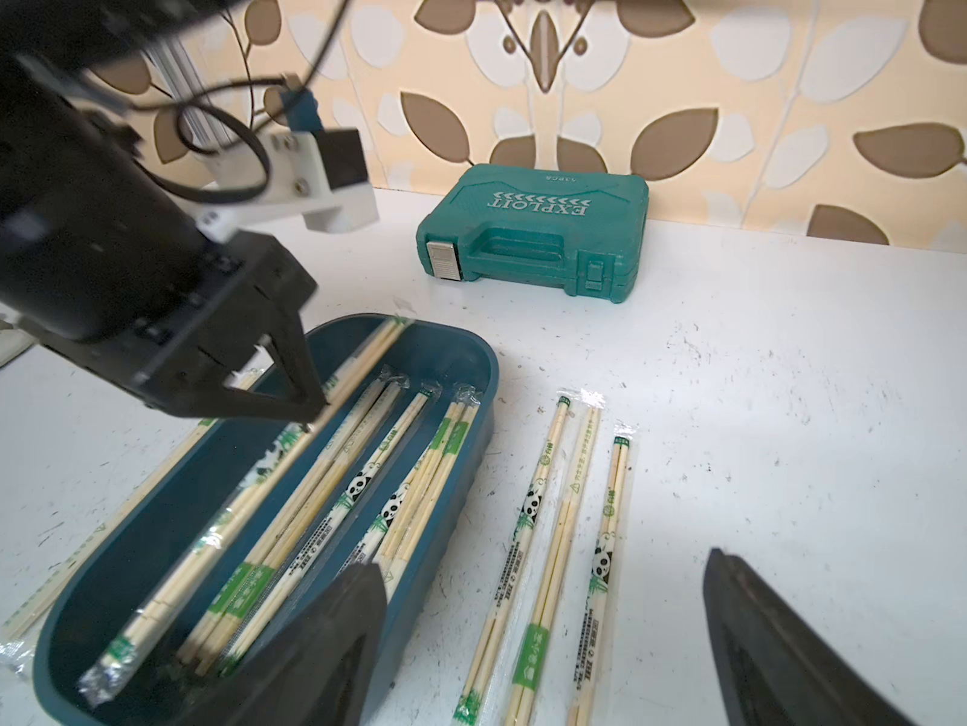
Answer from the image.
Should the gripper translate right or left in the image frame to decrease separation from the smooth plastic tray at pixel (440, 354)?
Left
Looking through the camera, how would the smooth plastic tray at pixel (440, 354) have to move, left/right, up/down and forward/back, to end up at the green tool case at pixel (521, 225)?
Right: 62 millimetres / up: 135 millimetres / forward: 122 millimetres
